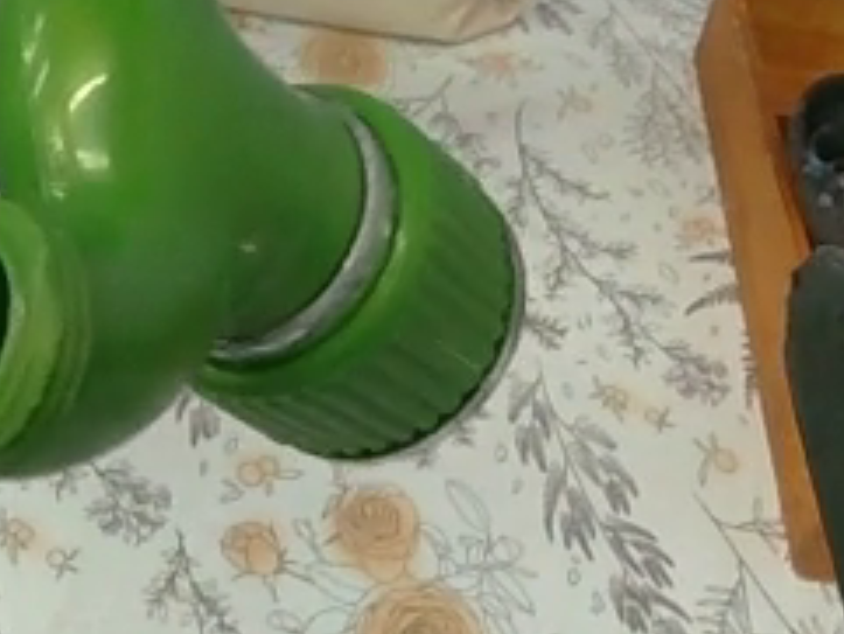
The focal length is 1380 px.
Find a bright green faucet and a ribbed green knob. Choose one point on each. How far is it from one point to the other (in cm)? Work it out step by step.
Bright green faucet: at (201, 222), depth ≈ 11.4 cm
Ribbed green knob: at (429, 334), depth ≈ 14.1 cm
Offset in the image plane ≈ 2.4 cm
Depth offset = 14.1 − 11.4 = 2.7 cm
Distance = √(offset in the image plane² + depth offset²) = √(2.4² + 2.7²) = 3.6 cm
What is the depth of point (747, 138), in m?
0.531
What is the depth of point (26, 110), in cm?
11.1
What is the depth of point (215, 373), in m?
0.136
